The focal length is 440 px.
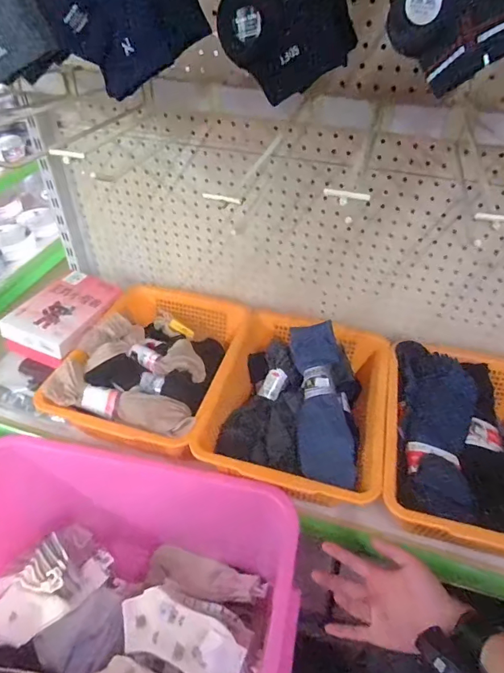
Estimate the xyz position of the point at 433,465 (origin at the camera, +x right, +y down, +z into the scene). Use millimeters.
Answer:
(286, 203, 696)

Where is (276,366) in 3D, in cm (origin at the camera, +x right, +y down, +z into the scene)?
(4.5, 5.7, 82.7)

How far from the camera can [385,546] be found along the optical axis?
0.603 meters

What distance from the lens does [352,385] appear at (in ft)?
2.877

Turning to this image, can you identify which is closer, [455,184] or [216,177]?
[455,184]

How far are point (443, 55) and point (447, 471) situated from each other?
586mm

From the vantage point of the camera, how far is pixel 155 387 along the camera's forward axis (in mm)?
806

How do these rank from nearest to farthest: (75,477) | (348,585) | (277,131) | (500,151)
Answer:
(348,585)
(500,151)
(277,131)
(75,477)

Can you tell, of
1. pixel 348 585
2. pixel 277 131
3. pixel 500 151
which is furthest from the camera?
pixel 277 131

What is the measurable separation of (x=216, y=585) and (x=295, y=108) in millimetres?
838

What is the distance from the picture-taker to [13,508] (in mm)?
776

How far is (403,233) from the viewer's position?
31.09 inches

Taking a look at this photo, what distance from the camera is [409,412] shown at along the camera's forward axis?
75.7 cm

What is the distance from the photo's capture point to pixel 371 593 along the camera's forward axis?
23.24 inches

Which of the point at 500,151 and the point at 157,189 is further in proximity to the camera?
the point at 157,189

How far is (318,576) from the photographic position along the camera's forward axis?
1.973 ft

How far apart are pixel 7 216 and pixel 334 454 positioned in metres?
2.074

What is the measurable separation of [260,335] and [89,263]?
473mm

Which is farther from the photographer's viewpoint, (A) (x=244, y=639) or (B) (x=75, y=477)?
(B) (x=75, y=477)

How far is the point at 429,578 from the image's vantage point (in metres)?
0.562

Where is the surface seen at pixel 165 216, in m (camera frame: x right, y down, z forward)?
(-0.180, -0.250, 0.917)

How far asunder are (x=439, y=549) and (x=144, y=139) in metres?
0.860

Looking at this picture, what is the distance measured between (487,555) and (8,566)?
794 millimetres
